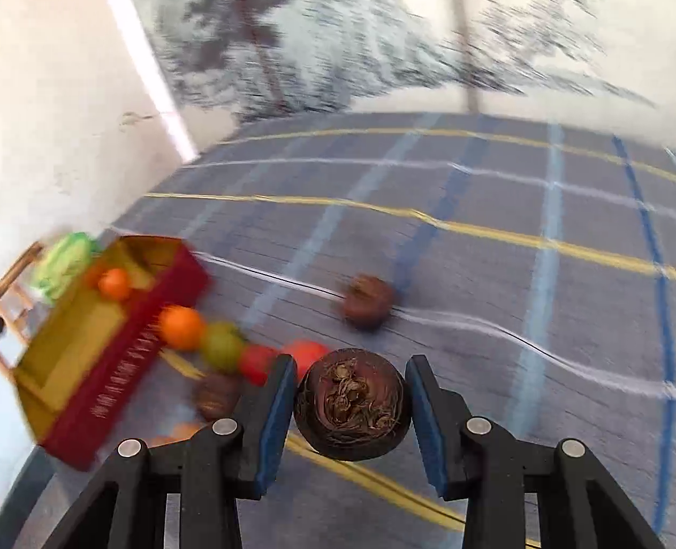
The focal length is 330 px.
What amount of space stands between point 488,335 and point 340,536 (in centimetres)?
13.9

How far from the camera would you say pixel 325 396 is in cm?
10.0

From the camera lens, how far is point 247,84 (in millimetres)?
795

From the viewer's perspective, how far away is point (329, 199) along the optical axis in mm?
364

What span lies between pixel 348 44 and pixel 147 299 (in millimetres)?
660

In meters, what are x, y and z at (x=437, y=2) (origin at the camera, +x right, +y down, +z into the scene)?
(0.182, -0.521, 0.448)

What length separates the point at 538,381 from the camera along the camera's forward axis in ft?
0.496

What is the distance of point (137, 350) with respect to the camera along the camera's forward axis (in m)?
0.235

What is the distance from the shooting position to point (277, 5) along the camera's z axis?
57.4 cm

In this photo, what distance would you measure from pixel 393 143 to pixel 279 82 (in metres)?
0.499

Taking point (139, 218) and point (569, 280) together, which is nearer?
point (569, 280)

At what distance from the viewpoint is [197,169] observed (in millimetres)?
617

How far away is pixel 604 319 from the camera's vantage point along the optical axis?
167 mm

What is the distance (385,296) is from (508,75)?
0.563 m

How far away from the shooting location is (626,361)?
0.463 ft

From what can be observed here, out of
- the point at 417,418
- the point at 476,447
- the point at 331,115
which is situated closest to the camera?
the point at 476,447

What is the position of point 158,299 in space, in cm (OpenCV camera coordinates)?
(-15.5, 2.1, 25.4)

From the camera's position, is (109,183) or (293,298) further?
(109,183)

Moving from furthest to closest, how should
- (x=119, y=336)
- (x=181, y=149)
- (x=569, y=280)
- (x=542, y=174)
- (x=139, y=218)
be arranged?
(x=181, y=149) → (x=139, y=218) → (x=542, y=174) → (x=119, y=336) → (x=569, y=280)

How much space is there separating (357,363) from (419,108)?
68.2 cm

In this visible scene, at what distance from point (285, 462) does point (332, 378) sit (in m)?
0.098

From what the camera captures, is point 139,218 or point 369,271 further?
point 139,218

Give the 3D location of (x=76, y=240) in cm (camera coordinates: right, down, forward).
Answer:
(-43.9, -5.8, 42.0)
